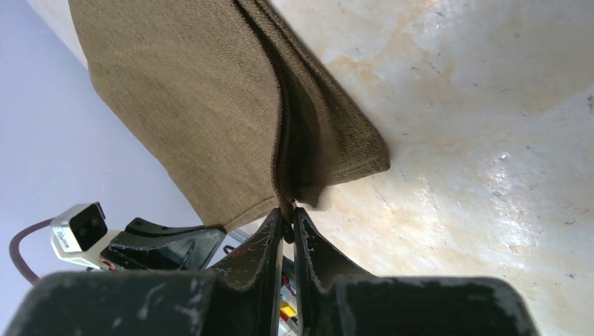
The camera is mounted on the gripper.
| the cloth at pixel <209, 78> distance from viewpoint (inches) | 7.6 |
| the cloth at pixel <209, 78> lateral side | left |
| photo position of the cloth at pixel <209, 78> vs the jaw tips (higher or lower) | higher |
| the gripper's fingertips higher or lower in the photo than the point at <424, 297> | higher |
